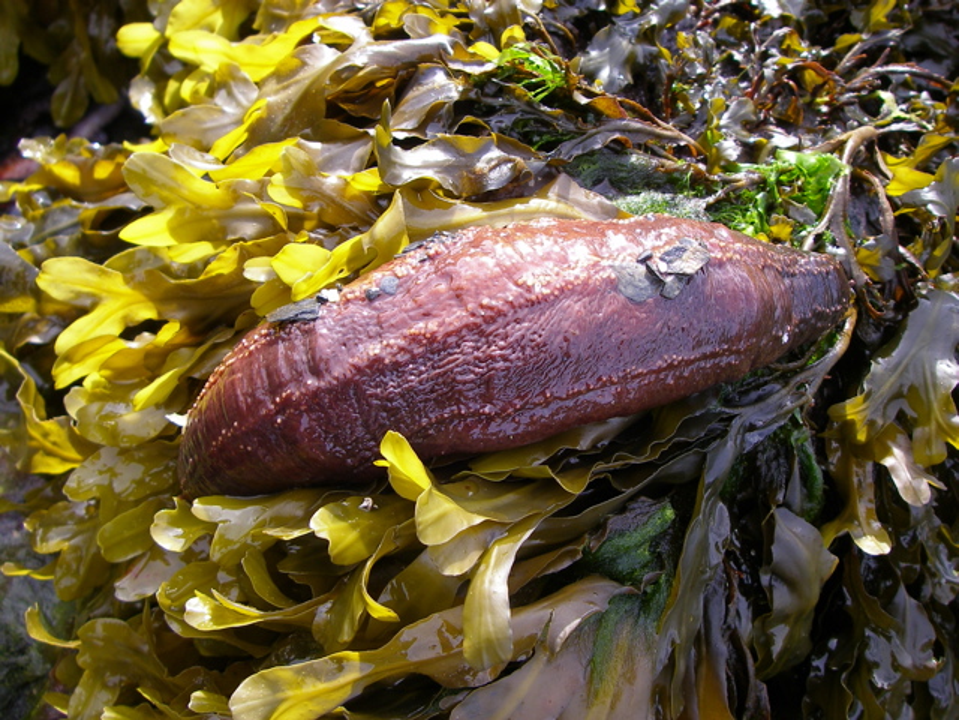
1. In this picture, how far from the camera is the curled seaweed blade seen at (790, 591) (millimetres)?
300 millimetres
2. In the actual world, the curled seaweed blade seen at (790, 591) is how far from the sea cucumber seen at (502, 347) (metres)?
0.134 metres
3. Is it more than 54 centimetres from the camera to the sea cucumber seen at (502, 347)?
no
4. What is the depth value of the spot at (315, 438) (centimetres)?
26.3 centimetres
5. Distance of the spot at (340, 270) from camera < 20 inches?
yes
